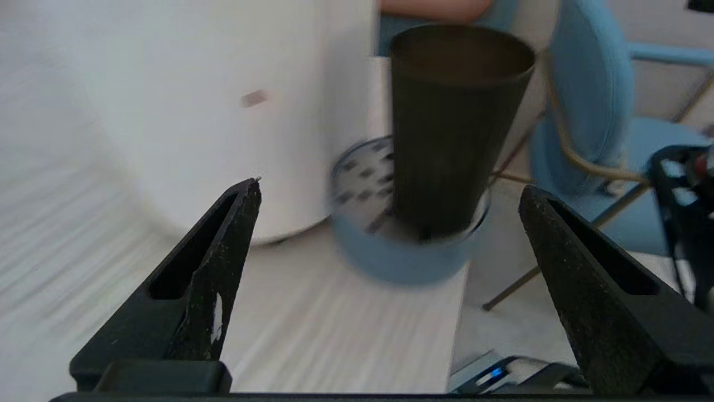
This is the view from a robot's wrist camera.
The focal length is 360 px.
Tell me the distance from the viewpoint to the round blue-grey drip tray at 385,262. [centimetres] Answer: 27.3 cm
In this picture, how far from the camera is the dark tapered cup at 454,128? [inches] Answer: 7.6 in
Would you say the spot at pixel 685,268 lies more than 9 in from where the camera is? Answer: yes
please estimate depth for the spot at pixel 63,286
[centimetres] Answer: 28.4 cm
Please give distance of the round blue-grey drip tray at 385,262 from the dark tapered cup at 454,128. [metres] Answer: 0.120 m
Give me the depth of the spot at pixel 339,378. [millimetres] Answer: 238 mm
